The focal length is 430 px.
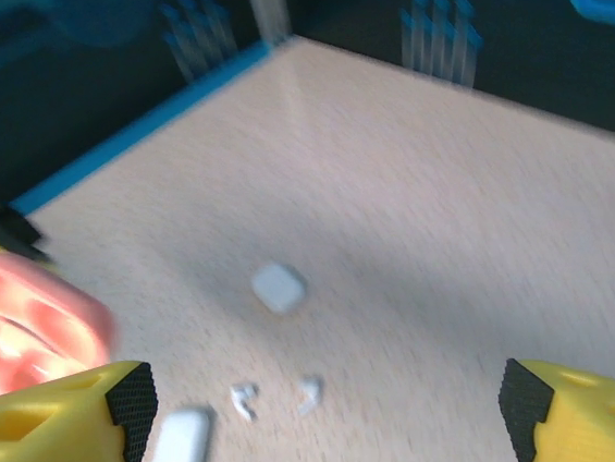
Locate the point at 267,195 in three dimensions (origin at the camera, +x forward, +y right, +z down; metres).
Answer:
(0.578, -0.054, -0.048)

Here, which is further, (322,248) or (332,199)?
(332,199)

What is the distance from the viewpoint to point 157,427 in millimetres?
407

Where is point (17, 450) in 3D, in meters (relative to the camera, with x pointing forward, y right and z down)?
(0.059, -0.039, 0.030)

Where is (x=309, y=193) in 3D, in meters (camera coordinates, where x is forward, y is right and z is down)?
(0.566, 0.003, -0.050)

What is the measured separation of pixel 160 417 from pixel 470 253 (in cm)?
35.7

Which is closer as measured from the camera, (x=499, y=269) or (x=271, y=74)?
(x=499, y=269)

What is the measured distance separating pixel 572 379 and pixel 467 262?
397 mm

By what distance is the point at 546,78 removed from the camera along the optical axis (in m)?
0.543

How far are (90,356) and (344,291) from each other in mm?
345

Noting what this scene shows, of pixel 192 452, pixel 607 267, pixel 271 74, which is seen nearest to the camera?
pixel 192 452

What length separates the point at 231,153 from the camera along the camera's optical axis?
653 mm

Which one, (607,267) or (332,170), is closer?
(607,267)

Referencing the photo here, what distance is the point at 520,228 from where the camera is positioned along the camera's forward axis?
46.8 cm

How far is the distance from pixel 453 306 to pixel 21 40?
0.678 meters

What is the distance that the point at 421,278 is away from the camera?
45.3 cm

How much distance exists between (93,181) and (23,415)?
67.8 cm

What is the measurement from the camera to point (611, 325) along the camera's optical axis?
383 mm

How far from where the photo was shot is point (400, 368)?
0.397 meters

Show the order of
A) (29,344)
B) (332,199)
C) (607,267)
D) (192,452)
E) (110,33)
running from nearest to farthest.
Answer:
(29,344)
(192,452)
(607,267)
(332,199)
(110,33)

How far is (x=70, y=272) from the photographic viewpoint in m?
0.557

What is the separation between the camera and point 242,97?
74.8 centimetres

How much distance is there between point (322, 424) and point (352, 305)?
0.121m
